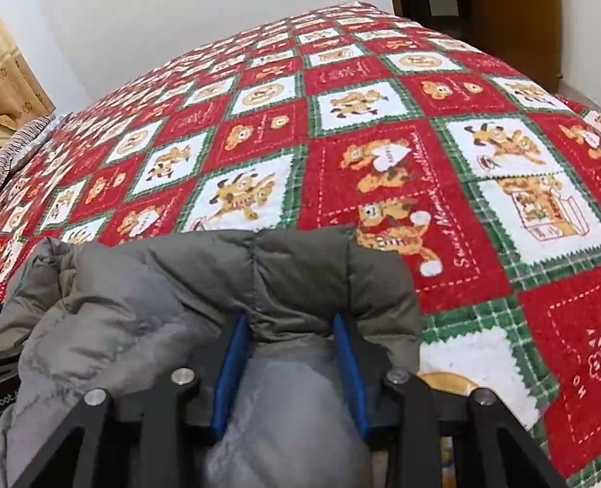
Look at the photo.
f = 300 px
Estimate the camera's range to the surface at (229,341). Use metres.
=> 0.092 m, roughly.
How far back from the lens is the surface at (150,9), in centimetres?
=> The camera is 137.5 cm from the surface at (150,9).
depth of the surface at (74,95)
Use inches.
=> It's about 63.2 in away.
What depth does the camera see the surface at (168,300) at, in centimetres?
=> Somewhere near 11.5 cm.
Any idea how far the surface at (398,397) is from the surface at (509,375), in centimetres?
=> Best guess: 4.5 cm.
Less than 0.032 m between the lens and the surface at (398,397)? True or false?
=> False
